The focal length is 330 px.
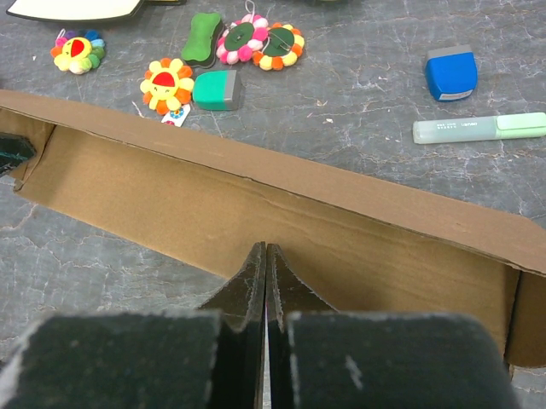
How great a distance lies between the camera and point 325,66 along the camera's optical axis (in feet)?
1.266

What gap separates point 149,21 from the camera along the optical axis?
1.522 ft

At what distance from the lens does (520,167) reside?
0.311 metres

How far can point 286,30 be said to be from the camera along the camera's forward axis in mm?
391

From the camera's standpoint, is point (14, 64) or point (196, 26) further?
point (14, 64)

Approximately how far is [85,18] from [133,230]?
1.378 ft

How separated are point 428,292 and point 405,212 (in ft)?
0.120

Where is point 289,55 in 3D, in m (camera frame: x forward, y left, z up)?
(0.382, -0.021, 0.172)

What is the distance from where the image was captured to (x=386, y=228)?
14.7 cm

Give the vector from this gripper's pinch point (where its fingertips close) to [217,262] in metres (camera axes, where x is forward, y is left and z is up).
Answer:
(0.008, 0.023, -0.006)

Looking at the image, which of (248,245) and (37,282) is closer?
(248,245)

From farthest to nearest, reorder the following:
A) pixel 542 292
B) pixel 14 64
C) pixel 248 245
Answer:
1. pixel 14 64
2. pixel 248 245
3. pixel 542 292

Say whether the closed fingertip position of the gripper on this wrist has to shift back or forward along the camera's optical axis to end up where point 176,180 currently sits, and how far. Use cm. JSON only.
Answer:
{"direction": "forward", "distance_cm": 2.5}

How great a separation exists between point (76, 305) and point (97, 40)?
35.5 centimetres

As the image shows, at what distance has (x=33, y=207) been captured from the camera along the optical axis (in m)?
0.410

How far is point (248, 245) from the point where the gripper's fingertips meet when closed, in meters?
0.012

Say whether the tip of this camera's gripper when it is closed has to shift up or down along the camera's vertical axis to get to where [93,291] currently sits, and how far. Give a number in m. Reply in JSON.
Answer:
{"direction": "down", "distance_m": 0.074}

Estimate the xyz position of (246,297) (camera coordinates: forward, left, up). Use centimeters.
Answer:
(8.7, 0.6, -2.4)

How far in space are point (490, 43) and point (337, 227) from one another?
0.342 metres

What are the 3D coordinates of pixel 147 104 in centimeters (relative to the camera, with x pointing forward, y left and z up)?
(42.1, 15.8, 12.8)

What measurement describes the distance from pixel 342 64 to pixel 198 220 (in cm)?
30.0

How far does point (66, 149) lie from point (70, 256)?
0.776ft

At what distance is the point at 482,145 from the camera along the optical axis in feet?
1.064

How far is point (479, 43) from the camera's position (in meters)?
0.356

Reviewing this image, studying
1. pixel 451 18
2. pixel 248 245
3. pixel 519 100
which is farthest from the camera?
pixel 451 18

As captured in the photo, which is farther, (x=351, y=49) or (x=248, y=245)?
(x=351, y=49)

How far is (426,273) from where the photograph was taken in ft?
0.452
